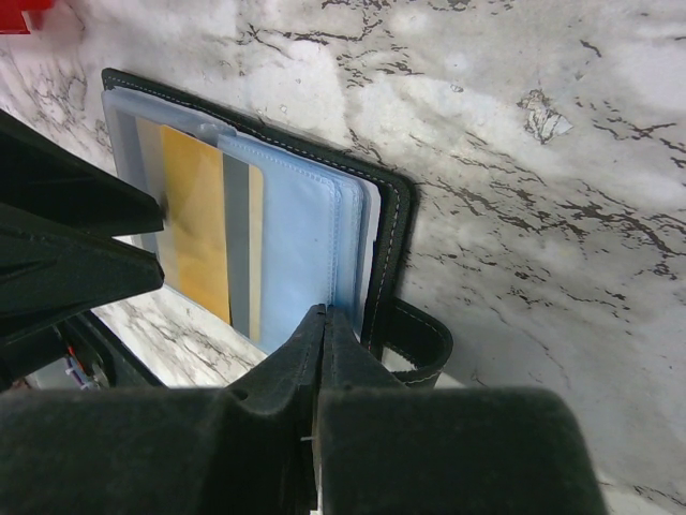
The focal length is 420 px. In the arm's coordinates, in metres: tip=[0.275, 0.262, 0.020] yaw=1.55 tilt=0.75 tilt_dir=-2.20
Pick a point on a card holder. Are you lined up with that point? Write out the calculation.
Card holder: at (422, 342)
Going straight down, the gripper lands at: (347, 303)
Gap right in the picture ≈ 0.033 m
Gap up in the picture ≈ -0.001 m
Picture right, in the arm's axes = (cos(yaw), sin(yaw)) = (cos(1.55), sin(1.55)) = (0.021, 1.000)
Picture up, in the arm's axes = (-sin(yaw), cos(yaw)) = (-1.000, 0.021)
Move = gap right × picture right + gap up × picture up = 0.033 × (0.021, 1.000) + (-0.001) × (-1.000, 0.021) = (0.002, 0.033) m
Goal = tip + move = (0.275, 0.262) + (0.002, 0.033) = (0.277, 0.295) m
Distance to move = √(0.002² + 0.033²) = 0.033 m
Lined up (within 0.02 m)? 0.033 ≥ 0.02, so no
